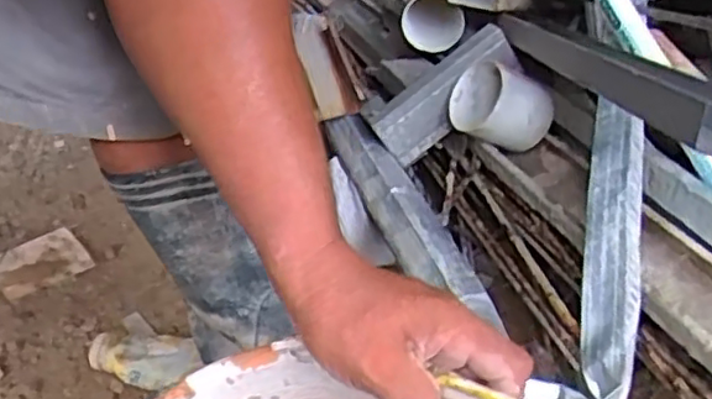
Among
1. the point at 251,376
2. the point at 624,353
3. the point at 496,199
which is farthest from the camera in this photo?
the point at 496,199

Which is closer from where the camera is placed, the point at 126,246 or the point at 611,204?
the point at 611,204

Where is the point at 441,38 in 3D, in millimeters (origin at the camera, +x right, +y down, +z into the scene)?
(124, -233, 1077)

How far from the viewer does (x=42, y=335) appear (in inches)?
33.46

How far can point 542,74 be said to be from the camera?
97.3cm

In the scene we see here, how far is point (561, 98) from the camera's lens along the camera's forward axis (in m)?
0.938

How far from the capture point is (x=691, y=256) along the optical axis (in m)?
0.728

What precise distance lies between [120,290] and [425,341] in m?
0.629

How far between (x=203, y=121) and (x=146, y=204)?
165 mm

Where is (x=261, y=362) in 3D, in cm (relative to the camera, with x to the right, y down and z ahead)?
(-5.7, 9.8, 44.3)

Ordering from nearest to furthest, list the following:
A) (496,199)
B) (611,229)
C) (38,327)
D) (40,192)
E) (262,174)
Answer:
(262,174), (611,229), (38,327), (496,199), (40,192)

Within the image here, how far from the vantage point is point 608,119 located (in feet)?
2.641

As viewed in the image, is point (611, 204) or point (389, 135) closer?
point (611, 204)

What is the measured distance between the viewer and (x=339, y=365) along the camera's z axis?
0.376 m

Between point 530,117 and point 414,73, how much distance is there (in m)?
0.226

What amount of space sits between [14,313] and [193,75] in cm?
61.5

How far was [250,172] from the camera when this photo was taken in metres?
0.396

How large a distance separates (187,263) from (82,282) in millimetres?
435

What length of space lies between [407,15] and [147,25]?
28.89 inches

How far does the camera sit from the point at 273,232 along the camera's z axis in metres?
0.396

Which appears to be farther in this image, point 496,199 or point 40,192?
point 40,192

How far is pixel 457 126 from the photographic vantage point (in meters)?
0.952

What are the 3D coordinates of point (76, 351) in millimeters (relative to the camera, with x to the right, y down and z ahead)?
(-319, 173, 832)
